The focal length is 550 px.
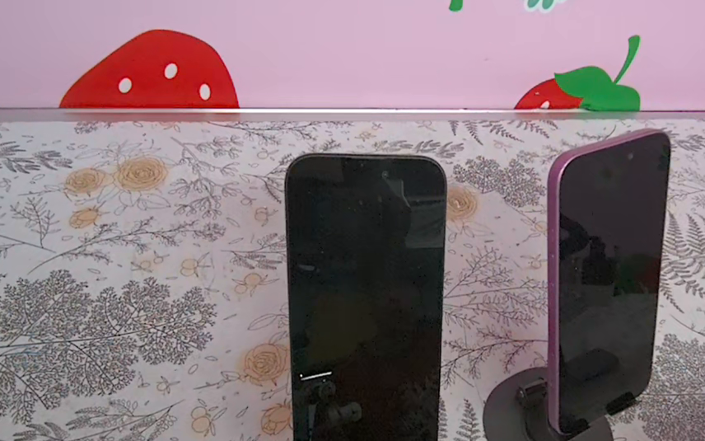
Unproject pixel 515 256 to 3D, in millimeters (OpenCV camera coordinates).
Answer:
(135, 29, 438)

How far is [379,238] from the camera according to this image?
25.2 centimetres

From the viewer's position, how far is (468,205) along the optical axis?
47.6 cm

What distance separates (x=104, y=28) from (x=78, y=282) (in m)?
0.222

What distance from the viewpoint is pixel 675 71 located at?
22.81 inches

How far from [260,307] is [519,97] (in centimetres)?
35.8

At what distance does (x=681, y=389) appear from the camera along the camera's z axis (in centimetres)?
35.7

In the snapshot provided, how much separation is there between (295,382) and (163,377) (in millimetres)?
146

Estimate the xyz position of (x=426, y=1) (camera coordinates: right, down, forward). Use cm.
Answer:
(7.1, -18.6, 52.2)

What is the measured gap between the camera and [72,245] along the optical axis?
0.446m

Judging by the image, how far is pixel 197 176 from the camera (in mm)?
496

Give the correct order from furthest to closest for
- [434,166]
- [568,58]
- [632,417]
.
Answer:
[568,58] → [632,417] → [434,166]

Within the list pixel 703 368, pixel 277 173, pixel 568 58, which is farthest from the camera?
pixel 568 58

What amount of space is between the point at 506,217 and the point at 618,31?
0.240 metres

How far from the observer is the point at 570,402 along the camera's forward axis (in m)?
0.273

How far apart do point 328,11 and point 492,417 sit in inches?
14.28

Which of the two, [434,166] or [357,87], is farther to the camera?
[357,87]

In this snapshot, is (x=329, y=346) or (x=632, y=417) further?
(x=632, y=417)

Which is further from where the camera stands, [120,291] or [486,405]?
[120,291]

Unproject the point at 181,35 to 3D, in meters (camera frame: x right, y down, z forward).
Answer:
(-0.145, -0.149, 0.537)

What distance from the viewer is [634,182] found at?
0.247 meters

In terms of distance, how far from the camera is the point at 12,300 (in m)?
0.413

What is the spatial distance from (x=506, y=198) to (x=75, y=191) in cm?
35.2
